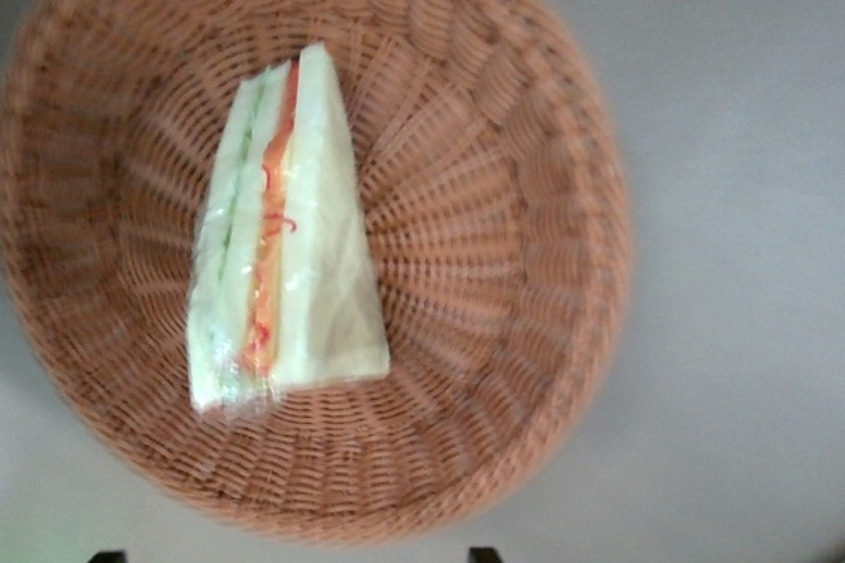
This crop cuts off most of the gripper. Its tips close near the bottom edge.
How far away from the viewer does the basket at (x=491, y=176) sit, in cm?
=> 26.5
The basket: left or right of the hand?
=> right
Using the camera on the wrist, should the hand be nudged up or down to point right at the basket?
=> up
